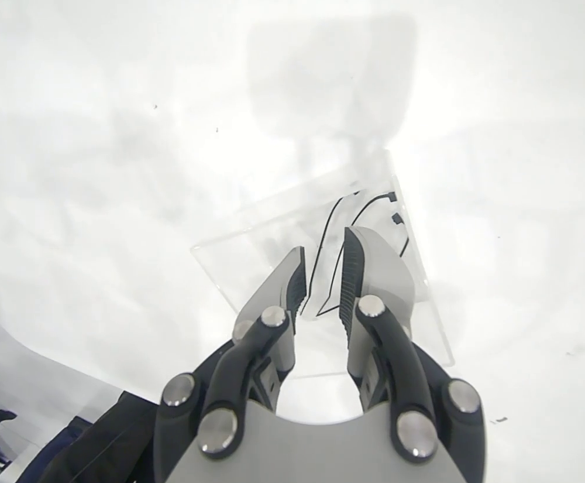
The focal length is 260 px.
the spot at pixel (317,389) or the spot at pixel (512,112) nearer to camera I'd say the spot at pixel (512,112).
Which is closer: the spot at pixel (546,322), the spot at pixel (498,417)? The spot at pixel (546,322), it seems.
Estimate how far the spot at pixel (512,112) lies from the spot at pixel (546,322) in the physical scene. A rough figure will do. Best guess: 11 centimeters.
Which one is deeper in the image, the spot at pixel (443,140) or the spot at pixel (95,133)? The spot at pixel (95,133) is the more distant one.
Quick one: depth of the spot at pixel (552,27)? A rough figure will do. It's 8 centimeters away.
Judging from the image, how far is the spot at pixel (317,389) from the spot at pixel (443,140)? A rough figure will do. Just about 20 centimeters.
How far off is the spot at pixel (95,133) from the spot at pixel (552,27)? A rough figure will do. Somewhere around 21 centimeters.
